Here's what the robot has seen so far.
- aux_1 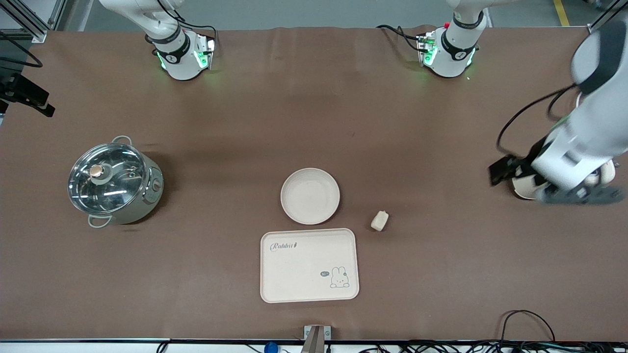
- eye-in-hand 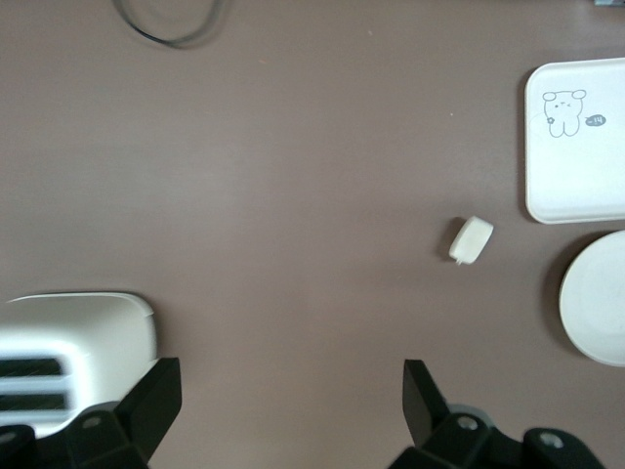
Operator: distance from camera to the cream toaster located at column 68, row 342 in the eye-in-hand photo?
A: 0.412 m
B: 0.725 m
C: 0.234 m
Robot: A
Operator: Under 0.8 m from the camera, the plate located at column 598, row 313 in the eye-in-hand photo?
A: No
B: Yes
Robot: B
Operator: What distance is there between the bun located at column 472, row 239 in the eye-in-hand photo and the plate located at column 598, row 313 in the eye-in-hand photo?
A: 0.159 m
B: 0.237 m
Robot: B
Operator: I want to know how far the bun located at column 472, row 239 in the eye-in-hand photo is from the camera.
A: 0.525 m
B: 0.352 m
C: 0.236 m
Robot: A
